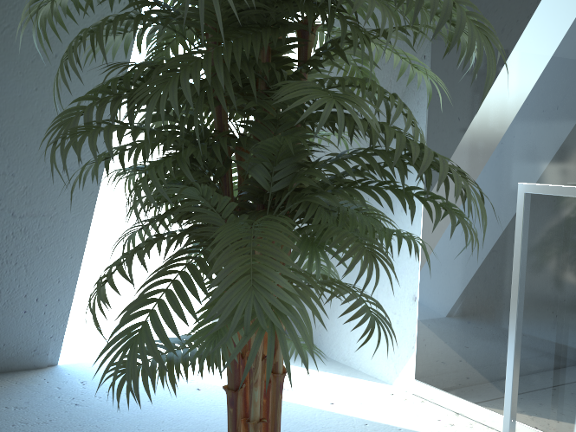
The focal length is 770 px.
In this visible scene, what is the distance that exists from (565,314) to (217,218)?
1.36 metres

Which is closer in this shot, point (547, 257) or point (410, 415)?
point (547, 257)

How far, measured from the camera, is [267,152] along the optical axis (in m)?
1.43

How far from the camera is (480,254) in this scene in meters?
2.65

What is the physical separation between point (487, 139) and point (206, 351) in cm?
158

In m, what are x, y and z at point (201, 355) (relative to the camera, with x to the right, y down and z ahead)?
(-0.17, 0.28, 1.52)

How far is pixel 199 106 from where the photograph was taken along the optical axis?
1.35m

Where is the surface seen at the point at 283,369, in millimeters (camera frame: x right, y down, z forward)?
(-9, 325, 1617)

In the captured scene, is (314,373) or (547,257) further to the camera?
(314,373)

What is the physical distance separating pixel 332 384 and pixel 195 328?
178cm

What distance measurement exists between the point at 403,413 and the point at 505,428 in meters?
0.45

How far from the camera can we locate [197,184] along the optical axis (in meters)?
1.36

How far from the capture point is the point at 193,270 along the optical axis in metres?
1.42

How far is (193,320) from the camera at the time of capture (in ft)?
12.1

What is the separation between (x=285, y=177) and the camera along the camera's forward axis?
1.50 metres

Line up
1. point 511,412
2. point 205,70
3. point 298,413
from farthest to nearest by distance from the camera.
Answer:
point 298,413, point 511,412, point 205,70

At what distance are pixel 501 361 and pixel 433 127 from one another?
890 mm

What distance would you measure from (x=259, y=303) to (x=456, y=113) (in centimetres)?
183

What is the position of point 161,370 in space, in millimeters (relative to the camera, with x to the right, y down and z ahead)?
(-241, 295, 1468)

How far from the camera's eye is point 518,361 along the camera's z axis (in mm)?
2371

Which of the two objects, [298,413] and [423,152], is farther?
[298,413]

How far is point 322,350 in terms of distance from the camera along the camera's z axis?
3530 mm

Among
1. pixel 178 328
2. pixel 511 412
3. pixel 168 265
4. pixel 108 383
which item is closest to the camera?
pixel 168 265
